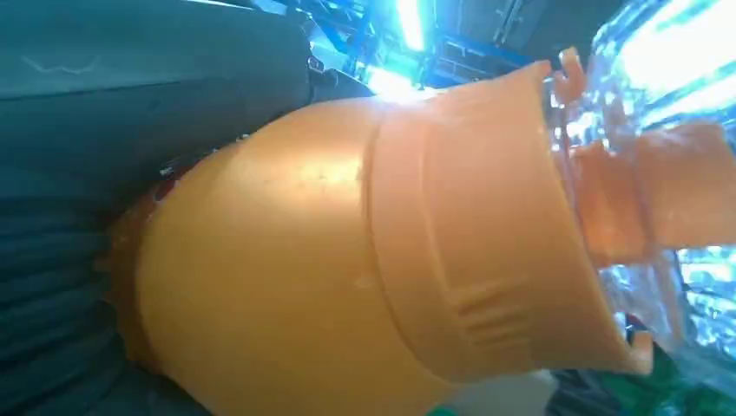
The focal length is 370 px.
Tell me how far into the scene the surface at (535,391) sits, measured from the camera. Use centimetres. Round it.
about 57 centimetres
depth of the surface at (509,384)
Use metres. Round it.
about 0.57 metres
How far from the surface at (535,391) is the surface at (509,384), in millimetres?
about 40 millimetres
